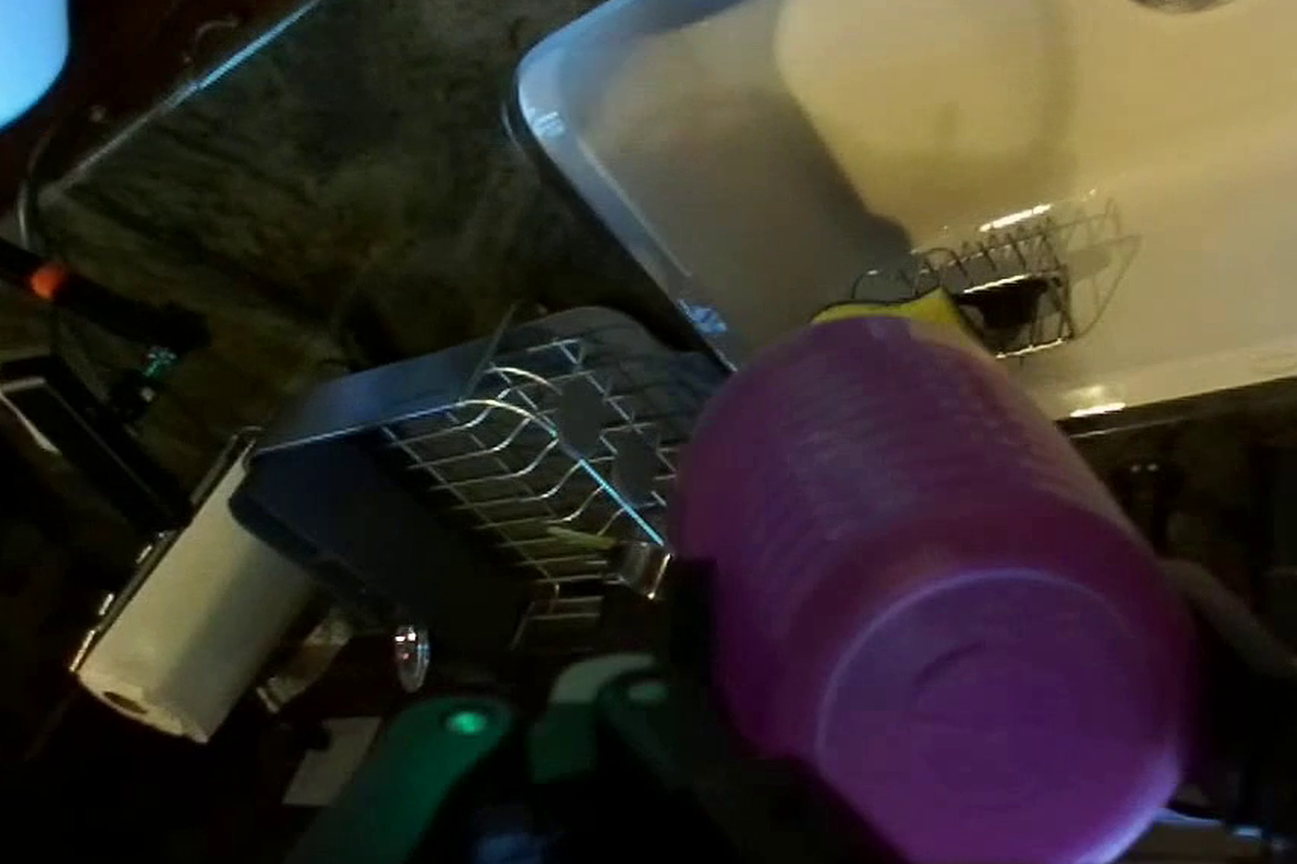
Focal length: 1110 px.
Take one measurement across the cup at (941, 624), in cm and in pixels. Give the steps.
Real size ≈ 9.0 cm
Edges: (720, 392), (1140, 834)
Apparent size = sqrt((1140 - 720)^2 + (834 - 392)^2) = 610 px
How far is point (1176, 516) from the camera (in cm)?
82.2
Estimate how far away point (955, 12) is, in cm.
78.9
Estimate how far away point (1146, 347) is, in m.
0.784
